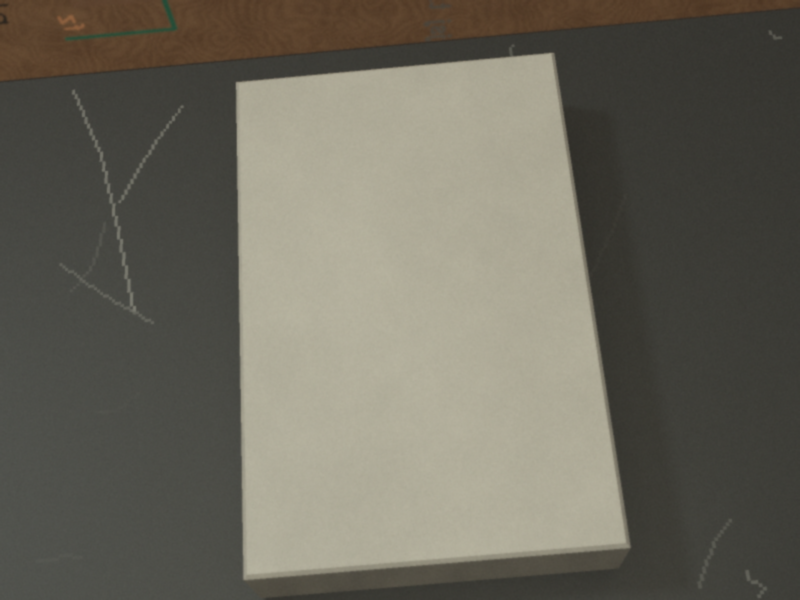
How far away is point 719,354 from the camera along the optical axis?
25.3 cm

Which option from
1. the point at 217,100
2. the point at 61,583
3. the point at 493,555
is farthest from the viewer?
the point at 217,100

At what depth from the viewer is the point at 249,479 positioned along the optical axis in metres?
0.23

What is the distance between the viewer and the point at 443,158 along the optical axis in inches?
9.97

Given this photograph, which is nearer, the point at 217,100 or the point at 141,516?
the point at 141,516

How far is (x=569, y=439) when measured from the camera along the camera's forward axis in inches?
8.88

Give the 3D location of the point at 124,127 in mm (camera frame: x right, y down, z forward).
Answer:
(-69, -43, 287)

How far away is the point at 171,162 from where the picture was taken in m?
0.28

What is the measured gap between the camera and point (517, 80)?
26.1cm

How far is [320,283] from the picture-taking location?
24.2 centimetres

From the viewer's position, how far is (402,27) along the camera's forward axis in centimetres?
67.6

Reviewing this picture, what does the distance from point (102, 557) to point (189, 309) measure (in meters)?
0.06

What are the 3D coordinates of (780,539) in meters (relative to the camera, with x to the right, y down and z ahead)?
(0.078, 0.049, 0.236)

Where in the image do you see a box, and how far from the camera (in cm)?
(417, 333), 23.6 cm

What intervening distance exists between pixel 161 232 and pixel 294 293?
0.05m

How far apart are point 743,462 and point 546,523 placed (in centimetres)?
5.2

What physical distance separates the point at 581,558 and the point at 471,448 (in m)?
0.03

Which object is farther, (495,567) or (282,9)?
(282,9)
